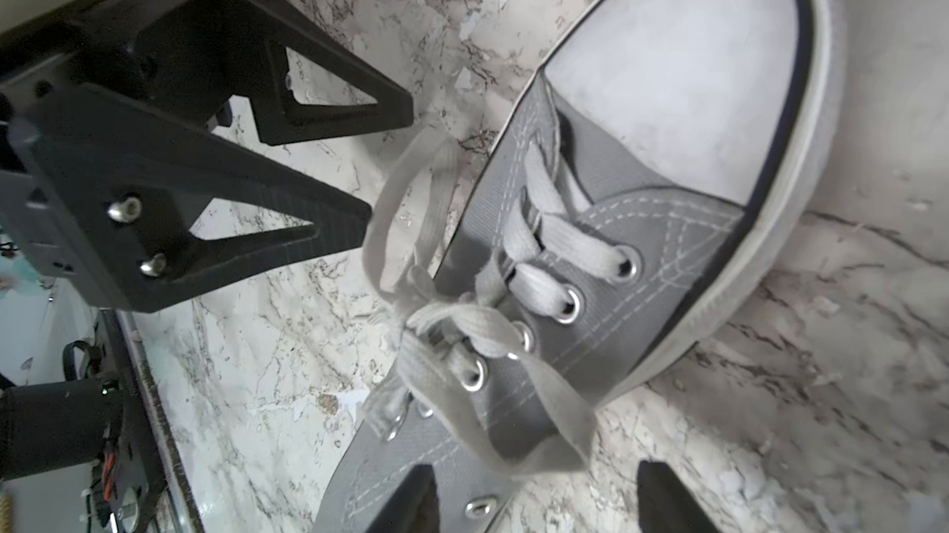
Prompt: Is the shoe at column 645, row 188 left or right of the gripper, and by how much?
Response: Right: 0.027 metres.

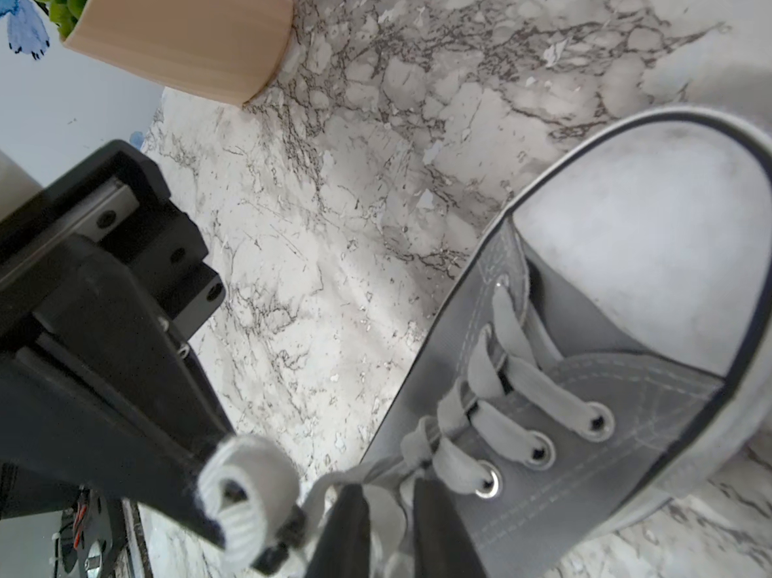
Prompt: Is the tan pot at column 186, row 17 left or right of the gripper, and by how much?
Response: Left: 0.127 metres.

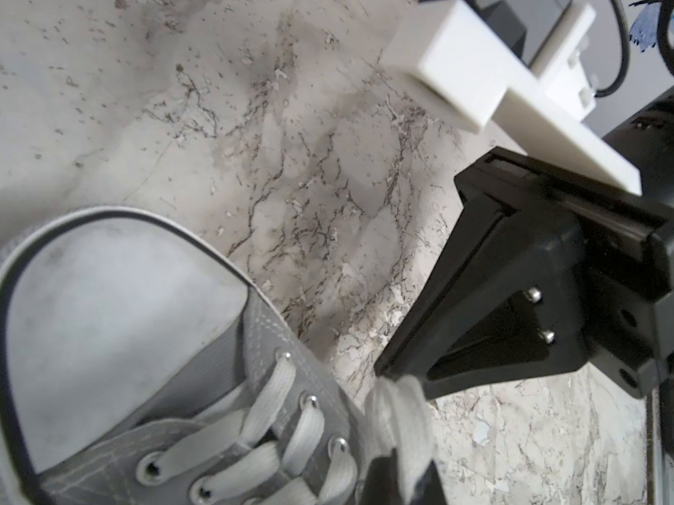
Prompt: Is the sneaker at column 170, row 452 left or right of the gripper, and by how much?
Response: Left: 0.062 metres.

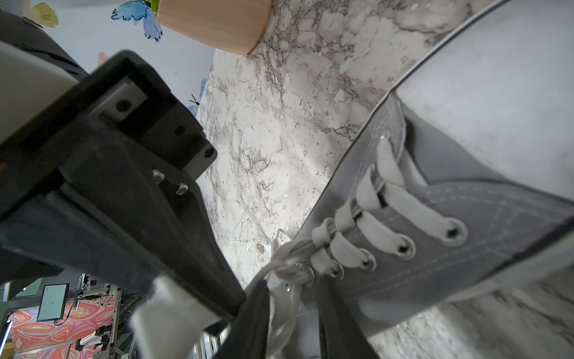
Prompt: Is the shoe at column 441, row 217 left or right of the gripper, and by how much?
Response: Right: 0.051 metres.

